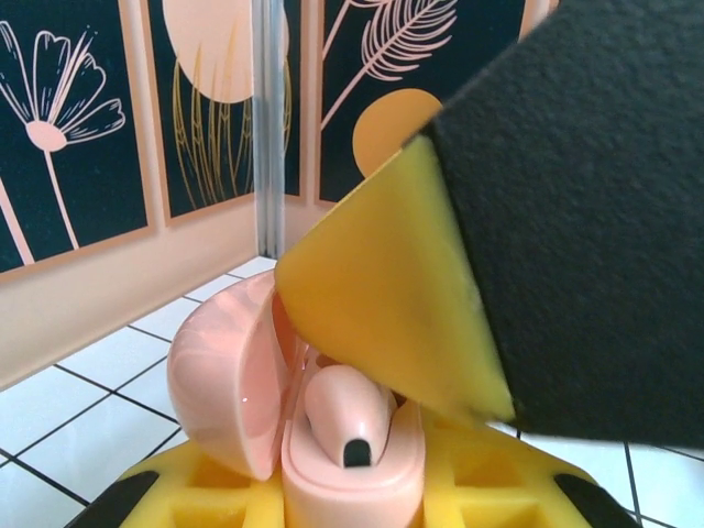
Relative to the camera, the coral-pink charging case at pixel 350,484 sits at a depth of 6 centimetres.
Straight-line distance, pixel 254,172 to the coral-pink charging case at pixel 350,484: 81 centimetres.
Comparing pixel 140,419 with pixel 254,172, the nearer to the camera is pixel 140,419.
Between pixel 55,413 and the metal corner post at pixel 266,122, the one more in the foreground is pixel 55,413.
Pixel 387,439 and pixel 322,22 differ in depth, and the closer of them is pixel 387,439.
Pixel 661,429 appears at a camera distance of 4 centimetres.
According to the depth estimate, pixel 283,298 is 7 centimetres from the camera.
